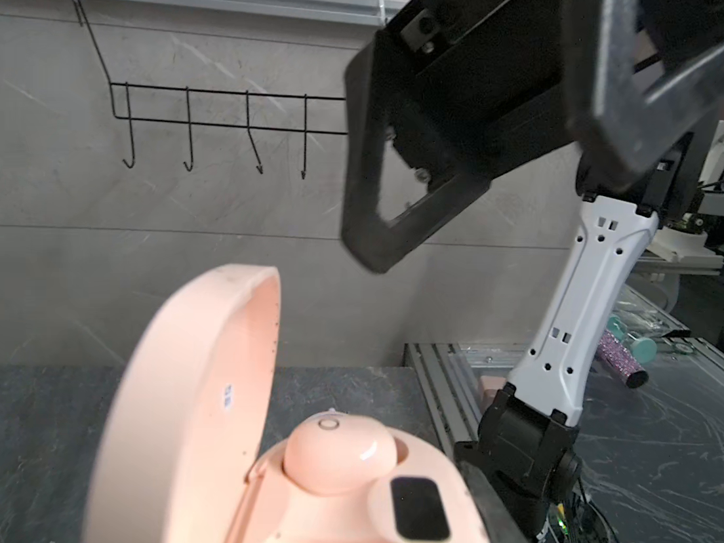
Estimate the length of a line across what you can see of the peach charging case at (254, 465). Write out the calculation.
Physical size ≈ 5.8 cm
Edge pixels: (95, 465), (453, 465)
Apparent size = 453 - 95 = 358 px
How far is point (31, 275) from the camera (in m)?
0.656
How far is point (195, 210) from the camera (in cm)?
65.0
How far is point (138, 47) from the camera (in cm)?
56.7
